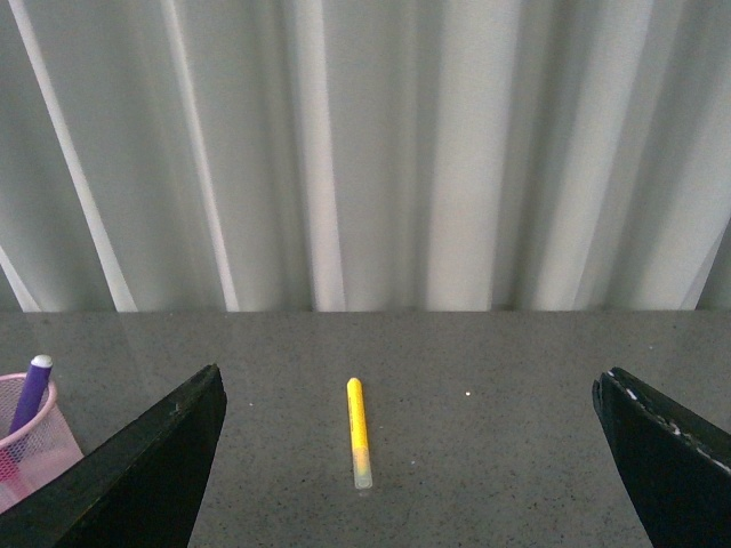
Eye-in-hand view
Would you say the purple pen at (33, 391) is left or right of the gripper?
Left.

How far would my fingertips travel in a straight line to get to the yellow marker at (358, 434)? Measure in inches.
Around 14.5 in.

Quick one: depth of the purple pen at (33, 391)? Measure in inches.
Around 14.2 in.

In the gripper's own coordinates, how far up or down is the purple pen at (33, 391) from its approach axis? Measure in inches.
Down by 7.4 in.

